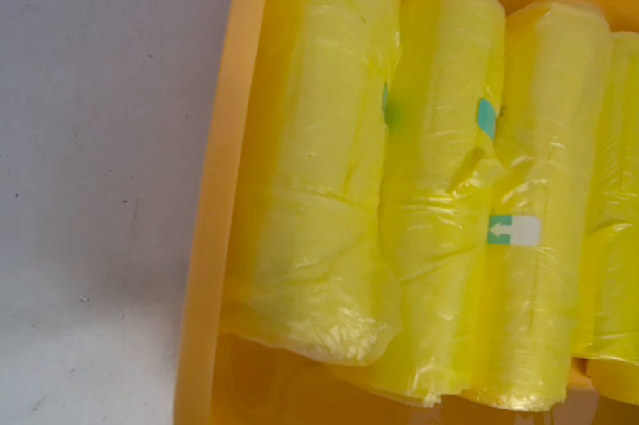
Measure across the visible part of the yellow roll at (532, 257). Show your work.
Physical span ≈ 13.8 cm
Opposite edges: (514, 409), (563, 1)
Span in the image = √((563 − 514)² + (409 − 1)²) = 411 px
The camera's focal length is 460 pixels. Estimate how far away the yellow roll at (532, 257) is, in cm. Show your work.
Distance = focal length × physical span ÷ span in the image = 460 × 13.8 ÷ 411 = 15.4 cm
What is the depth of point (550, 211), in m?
0.162
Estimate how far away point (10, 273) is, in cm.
14.8
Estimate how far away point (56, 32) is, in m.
0.155
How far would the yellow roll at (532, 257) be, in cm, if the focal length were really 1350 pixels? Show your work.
Distance = focal length × physical span ÷ span in the image = 1350 × 13.8 ÷ 411 = 45.3 cm
